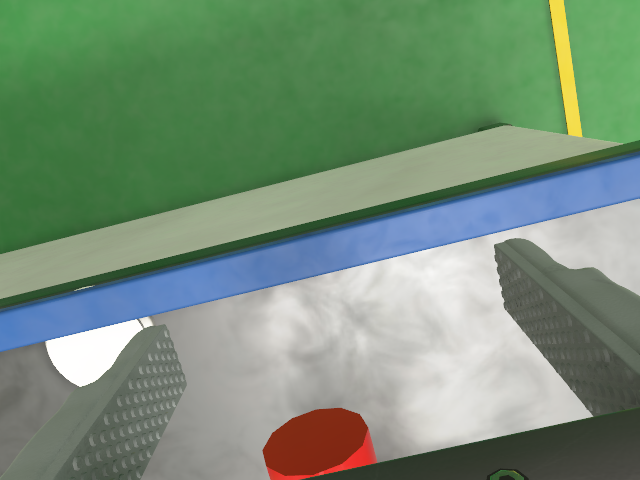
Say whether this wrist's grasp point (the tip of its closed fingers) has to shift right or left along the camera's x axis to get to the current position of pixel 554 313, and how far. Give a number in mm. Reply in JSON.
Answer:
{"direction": "right", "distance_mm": 51}

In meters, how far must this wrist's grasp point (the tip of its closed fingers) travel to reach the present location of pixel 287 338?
0.308

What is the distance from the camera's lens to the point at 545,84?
1.239 meters

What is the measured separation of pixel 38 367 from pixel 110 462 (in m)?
0.422

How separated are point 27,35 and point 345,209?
93.6cm

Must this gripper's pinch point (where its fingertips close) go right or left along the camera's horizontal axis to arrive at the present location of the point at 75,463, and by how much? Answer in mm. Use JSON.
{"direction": "left", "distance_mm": 57}

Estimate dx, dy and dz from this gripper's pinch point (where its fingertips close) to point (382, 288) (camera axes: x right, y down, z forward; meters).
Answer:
(0.049, 0.016, 0.287)

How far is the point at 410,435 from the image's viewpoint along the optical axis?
1.661 ft

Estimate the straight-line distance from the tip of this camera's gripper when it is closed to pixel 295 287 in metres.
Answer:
0.290

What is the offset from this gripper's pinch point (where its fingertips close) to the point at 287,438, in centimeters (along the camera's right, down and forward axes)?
(-2.1, 7.1, 8.3)

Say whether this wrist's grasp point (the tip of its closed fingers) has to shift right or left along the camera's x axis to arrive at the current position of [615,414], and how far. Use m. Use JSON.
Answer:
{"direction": "right", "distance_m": 0.032}

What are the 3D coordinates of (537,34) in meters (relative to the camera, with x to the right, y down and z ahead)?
(0.481, -0.454, 1.212)

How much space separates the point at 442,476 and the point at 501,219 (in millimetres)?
394

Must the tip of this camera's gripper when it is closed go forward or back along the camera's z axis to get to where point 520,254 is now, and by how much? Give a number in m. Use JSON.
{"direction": "back", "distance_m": 0.024}

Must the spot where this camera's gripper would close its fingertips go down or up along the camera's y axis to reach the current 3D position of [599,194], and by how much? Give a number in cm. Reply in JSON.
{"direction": "up", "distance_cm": 6.1}

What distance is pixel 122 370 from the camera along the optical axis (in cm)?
15.5

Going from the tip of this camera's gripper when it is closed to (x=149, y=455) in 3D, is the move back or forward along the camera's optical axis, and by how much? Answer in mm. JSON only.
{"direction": "back", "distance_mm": 34}

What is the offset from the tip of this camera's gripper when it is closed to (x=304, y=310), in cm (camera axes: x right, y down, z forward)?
(-1.8, 3.6, 29.3)

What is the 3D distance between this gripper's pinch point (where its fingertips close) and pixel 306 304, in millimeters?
294

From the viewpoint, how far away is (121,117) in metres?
1.274
